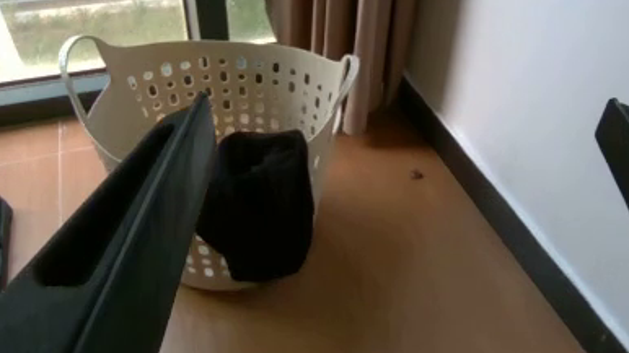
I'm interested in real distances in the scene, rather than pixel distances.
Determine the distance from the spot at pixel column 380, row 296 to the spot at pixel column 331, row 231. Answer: Roughly 0.165 meters in a straight line.
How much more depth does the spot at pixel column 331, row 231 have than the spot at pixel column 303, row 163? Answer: Estimated 0.308 meters.
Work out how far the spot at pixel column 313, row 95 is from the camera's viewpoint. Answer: 0.996 meters from the camera.
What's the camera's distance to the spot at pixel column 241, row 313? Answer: Roughly 0.945 meters.
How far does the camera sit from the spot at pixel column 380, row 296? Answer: Maybe 0.969 meters.
